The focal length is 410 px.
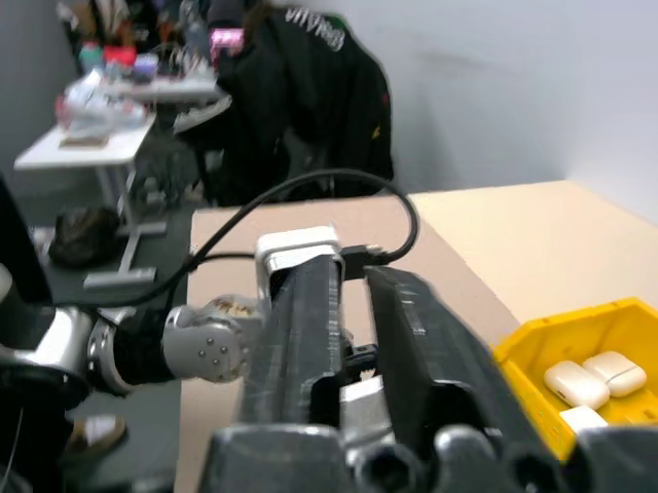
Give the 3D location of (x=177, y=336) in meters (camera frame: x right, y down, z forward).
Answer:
(-0.111, 0.069, 0.307)

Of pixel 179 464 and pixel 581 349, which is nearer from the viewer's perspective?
pixel 179 464

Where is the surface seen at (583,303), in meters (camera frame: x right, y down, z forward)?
(0.327, 0.074, 0.509)

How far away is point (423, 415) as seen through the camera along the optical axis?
6.3 centimetres

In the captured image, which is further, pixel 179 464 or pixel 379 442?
pixel 179 464

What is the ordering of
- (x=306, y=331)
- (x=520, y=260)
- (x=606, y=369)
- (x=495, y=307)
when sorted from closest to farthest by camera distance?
(x=306, y=331) → (x=606, y=369) → (x=495, y=307) → (x=520, y=260)

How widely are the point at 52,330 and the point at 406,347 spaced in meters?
0.318

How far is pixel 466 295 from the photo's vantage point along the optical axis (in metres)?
0.521

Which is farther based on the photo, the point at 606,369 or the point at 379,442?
the point at 606,369

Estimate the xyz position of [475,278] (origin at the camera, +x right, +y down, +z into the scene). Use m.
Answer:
(0.207, 0.046, 0.554)

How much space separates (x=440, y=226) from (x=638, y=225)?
0.345 meters

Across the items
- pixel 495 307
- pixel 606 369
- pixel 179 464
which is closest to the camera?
pixel 179 464

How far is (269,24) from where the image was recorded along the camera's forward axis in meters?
1.198

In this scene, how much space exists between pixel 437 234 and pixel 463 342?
1.999 feet

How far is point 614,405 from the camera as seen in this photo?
14.58 inches

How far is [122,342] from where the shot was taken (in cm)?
31.7

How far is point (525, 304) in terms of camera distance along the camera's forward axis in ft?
1.659

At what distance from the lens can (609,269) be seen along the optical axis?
576mm

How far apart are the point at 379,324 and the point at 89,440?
4.111ft

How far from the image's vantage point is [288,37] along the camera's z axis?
118.0 cm

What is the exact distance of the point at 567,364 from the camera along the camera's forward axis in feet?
1.293

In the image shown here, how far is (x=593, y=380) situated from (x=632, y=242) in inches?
15.04

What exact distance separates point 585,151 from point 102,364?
91.3 cm
